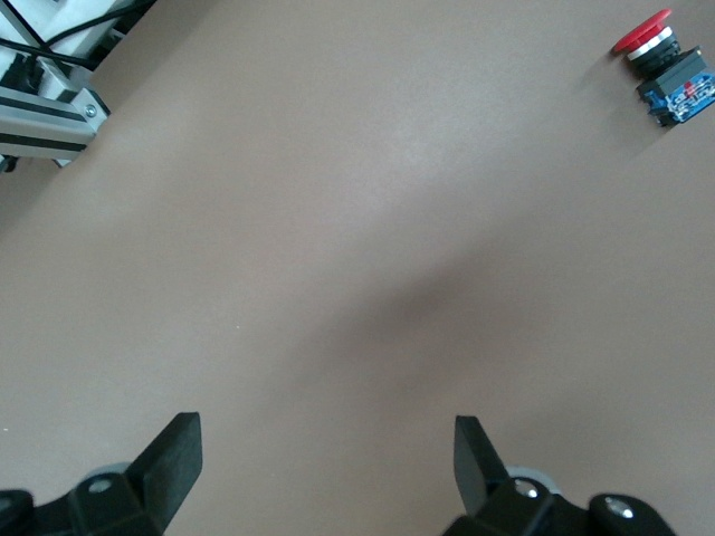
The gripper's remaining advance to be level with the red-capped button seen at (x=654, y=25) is 16.6 cm.
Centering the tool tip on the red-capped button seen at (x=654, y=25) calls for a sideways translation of 22.2 cm to the right.
